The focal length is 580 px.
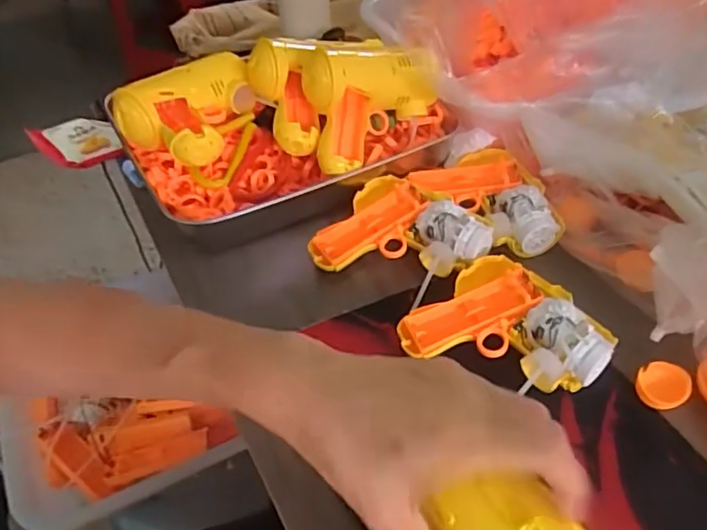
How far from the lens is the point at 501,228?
1.667 feet

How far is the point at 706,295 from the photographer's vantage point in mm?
408

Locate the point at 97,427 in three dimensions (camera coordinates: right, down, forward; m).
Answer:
(-0.276, 0.179, 0.679)

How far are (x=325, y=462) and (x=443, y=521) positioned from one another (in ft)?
0.20

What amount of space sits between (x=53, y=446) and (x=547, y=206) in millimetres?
583

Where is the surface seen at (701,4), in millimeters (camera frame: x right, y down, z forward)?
(319, -240, 492)

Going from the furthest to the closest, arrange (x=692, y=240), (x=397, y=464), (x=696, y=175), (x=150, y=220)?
(x=150, y=220) > (x=696, y=175) > (x=692, y=240) > (x=397, y=464)

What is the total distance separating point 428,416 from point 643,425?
0.851 feet

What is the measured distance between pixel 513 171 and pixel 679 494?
0.32 metres

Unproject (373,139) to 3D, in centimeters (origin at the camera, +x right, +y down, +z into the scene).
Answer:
(2.2, -12.8, 59.1)

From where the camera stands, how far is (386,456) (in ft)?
0.81

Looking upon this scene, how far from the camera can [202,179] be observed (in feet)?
1.82

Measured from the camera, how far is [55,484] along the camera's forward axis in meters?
0.67

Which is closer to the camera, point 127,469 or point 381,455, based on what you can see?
point 381,455

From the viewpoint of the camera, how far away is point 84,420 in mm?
688

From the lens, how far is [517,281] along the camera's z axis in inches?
18.11

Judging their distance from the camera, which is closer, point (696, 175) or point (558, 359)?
point (558, 359)

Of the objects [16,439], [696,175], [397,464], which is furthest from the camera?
[16,439]

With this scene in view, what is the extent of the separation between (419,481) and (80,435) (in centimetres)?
55.8

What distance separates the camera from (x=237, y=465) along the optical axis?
2.384ft

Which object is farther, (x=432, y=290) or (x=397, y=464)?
(x=432, y=290)

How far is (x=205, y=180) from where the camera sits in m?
0.55

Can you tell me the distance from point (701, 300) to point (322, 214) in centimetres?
34.1
